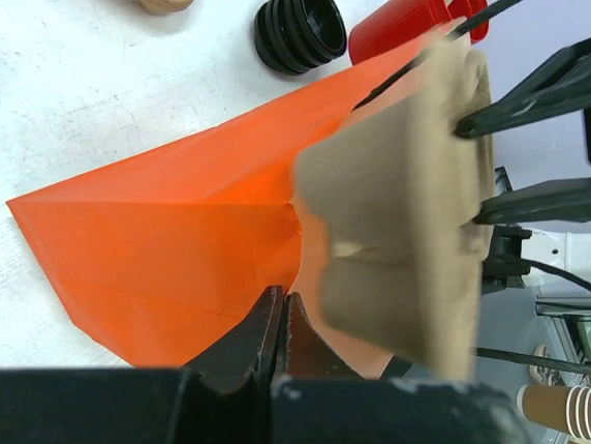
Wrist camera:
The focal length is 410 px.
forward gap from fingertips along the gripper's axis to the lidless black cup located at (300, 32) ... 38 centimetres.
